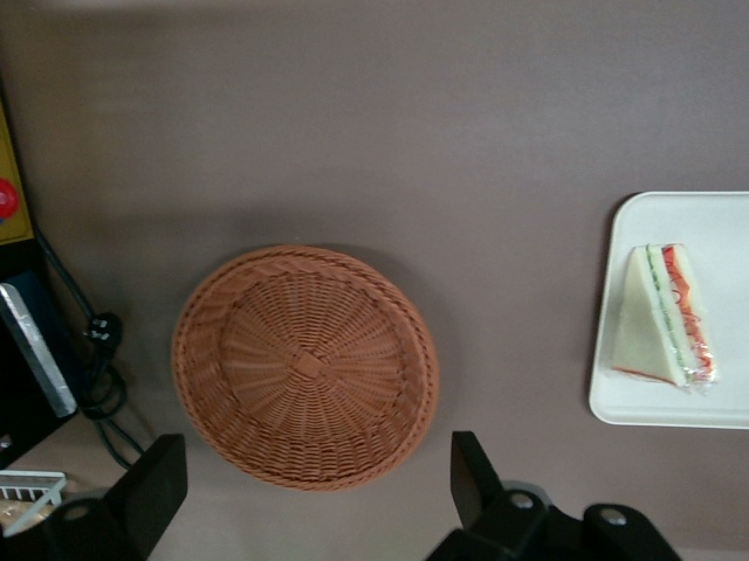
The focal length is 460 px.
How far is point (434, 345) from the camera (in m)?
0.53
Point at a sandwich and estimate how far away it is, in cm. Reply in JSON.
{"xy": [661, 344], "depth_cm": 43.7}
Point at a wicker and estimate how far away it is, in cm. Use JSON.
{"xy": [306, 361], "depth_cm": 53.0}
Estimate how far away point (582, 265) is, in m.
0.49
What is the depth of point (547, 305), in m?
0.50
